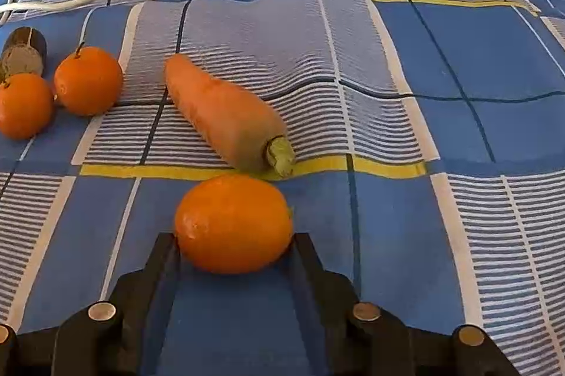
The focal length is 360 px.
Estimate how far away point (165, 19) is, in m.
0.233
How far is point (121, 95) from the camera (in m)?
0.201
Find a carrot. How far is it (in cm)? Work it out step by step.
Position in the image: (226, 117)
Edges: (204, 139), (252, 92)
Apparent size = √((252 − 204)² + (139 − 92)²) = 67 px
Physical size ≈ 2.8 cm
Distance from the camera = focal length × physical size ÷ apparent size = 360 × 2.8 ÷ 67 = 15.0 cm
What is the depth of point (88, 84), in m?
0.176
